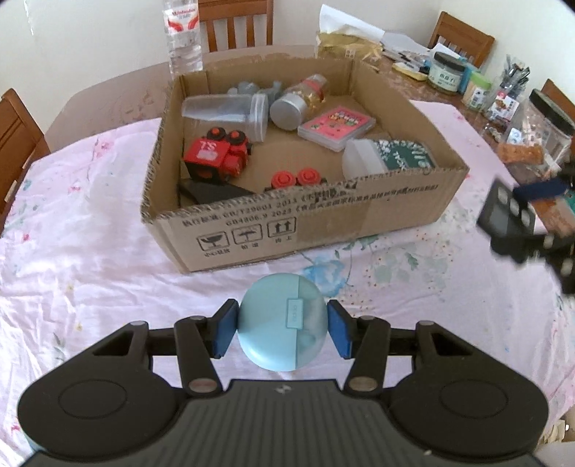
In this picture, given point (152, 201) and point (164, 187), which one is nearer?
point (152, 201)

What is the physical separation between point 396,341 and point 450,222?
0.211 meters

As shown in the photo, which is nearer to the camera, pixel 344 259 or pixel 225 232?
pixel 225 232

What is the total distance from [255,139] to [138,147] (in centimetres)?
16.0

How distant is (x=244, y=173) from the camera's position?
0.821ft

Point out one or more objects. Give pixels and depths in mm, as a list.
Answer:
- light blue case (282,320): 134 mm
- cardboard box (322,229): 202 mm

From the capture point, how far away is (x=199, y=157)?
223 mm

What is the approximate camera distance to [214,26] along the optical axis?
87.0cm

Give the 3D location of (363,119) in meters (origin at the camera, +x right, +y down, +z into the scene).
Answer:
(0.091, -0.136, 0.296)

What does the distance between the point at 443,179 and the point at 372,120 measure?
0.490ft

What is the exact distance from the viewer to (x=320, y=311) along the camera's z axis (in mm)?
140

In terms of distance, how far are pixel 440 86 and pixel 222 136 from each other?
479mm

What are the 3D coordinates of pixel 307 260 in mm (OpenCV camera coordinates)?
(16, 22, 222)

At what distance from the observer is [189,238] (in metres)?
0.170

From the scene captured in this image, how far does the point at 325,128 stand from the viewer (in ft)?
0.914

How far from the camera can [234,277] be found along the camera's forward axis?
211 mm

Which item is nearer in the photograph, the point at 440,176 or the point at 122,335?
the point at 122,335

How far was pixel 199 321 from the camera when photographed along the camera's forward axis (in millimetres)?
101
